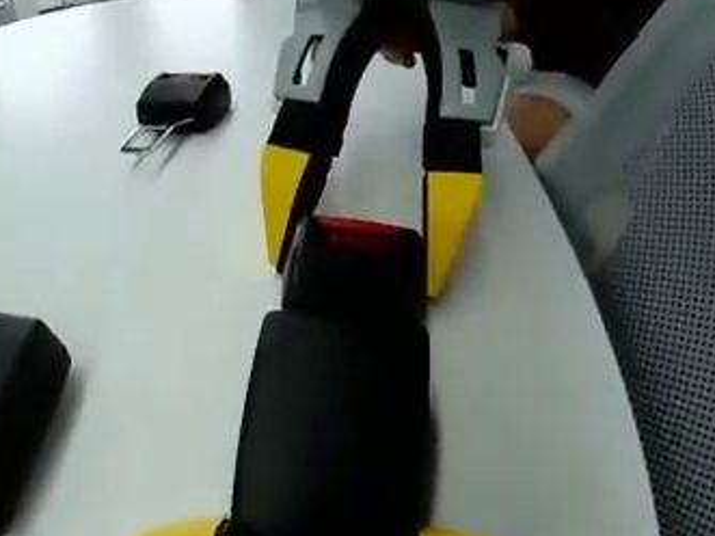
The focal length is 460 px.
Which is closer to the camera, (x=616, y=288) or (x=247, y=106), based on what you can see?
(x=616, y=288)

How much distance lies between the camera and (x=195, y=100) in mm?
243

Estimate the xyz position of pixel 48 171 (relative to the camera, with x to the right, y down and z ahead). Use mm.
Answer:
(-183, -62, 225)

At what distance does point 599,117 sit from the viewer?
243 mm

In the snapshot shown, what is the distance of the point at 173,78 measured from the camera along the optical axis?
0.835ft

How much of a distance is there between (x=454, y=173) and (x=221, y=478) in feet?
0.440

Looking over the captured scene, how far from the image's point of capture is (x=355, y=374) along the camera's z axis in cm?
11.4

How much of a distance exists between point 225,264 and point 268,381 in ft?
0.279

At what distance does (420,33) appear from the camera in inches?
7.87

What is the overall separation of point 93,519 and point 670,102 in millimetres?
318

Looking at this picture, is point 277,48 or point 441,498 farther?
point 277,48

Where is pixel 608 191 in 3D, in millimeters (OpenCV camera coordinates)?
(148, -48, 239)

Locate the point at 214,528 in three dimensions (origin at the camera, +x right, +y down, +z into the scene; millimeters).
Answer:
(-32, 60, 90)

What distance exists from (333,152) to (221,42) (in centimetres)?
28.0

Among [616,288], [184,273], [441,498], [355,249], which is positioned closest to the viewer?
[441,498]

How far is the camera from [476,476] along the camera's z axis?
0.136 meters

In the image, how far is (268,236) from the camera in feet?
0.595

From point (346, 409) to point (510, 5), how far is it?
0.601 feet

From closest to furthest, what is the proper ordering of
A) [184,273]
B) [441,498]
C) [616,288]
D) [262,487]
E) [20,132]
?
[262,487]
[441,498]
[184,273]
[616,288]
[20,132]

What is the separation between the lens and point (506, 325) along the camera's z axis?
0.181m

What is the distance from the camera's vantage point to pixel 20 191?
21.2 centimetres

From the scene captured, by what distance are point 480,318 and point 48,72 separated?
44.0cm

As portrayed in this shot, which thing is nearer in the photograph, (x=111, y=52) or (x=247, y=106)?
(x=247, y=106)
